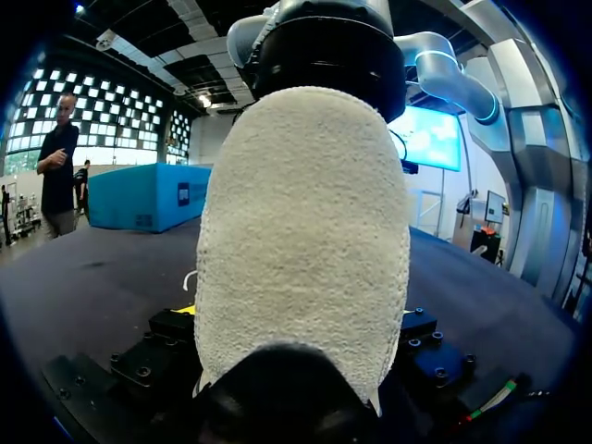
Query: distance camera the spot at (188, 215)
Result: 43.8 centimeters
Query: Depth estimate for the spot at (409, 322), please.
Result: 6.3 centimeters
Query: Depth check: which is nearer the camera, the spot at (347, 351) or the spot at (457, 279)?
Result: the spot at (347, 351)
Query: Please estimate how far the spot at (457, 279) lies from the spot at (347, 351).
Result: 25.6 centimeters
Query: What is the direct line distance between the spot at (188, 215) and the spot at (136, 214)?
Result: 14.2 centimeters
Query: The spot at (427, 239) — depth?
Result: 38.7 centimeters
Query: Find the depth of the spot at (433, 170).
Result: 257.9 centimeters
Query: is the spot at (136, 214) closer than 50 centimeters to the camera
(Y/N)
Result: Y
